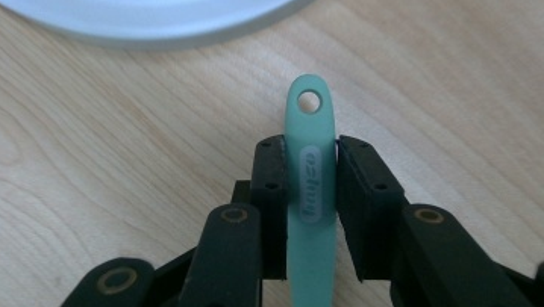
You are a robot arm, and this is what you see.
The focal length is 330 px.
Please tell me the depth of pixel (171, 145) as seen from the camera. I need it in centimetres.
12.8cm.
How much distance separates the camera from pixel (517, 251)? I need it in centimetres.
I'd say 12.6cm.
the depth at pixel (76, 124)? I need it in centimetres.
Depth: 12.8cm.
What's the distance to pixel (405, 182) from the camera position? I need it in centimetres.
Pixel (405, 182) sits about 12.6cm away.
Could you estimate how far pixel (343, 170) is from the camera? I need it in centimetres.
It's roughly 9.3cm from the lens.
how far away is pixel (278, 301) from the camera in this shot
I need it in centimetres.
Pixel (278, 301) sits about 11.2cm away.
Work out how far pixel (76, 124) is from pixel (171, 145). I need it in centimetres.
~3.8cm
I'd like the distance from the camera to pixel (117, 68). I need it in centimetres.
Pixel (117, 68) sits about 12.7cm away.
